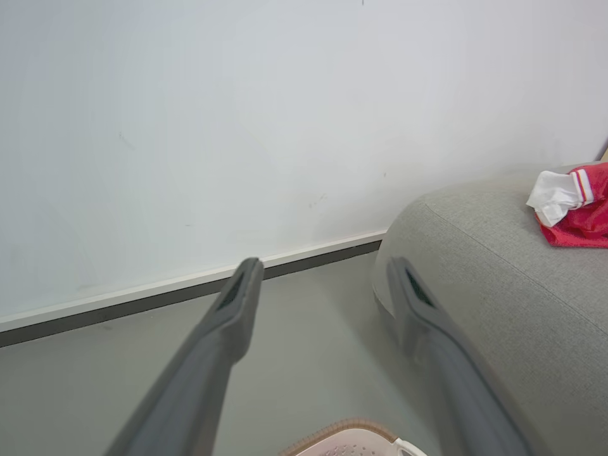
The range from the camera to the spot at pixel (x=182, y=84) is 20 inches.
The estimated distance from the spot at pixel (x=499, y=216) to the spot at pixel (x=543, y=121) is 31 inches.
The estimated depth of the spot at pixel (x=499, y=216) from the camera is 18 inches.
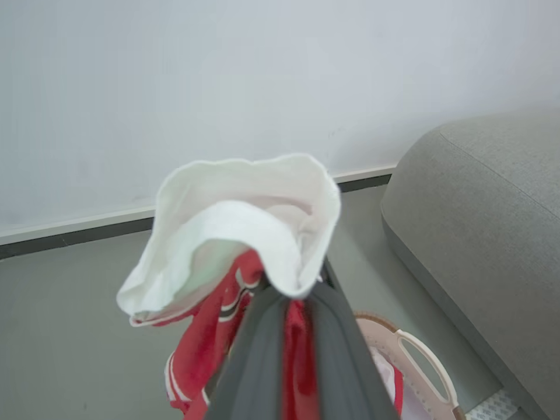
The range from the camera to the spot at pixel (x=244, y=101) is 24 inches.
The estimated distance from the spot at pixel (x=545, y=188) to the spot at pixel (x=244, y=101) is 21 inches.
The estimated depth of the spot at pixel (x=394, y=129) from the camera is 32 inches.
